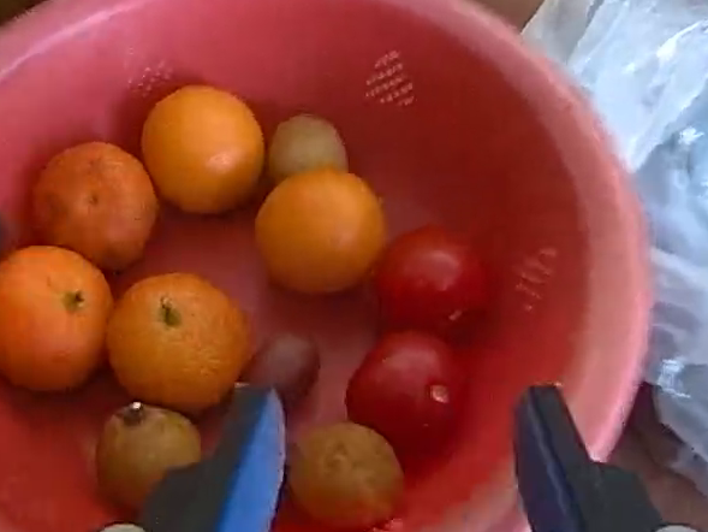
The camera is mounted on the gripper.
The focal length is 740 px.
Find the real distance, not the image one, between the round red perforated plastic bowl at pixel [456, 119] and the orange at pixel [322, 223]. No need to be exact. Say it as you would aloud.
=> Five centimetres
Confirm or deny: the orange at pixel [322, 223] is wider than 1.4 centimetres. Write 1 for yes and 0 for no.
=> 1
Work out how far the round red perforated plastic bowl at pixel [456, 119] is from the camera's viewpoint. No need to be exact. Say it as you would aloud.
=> Twenty-one centimetres
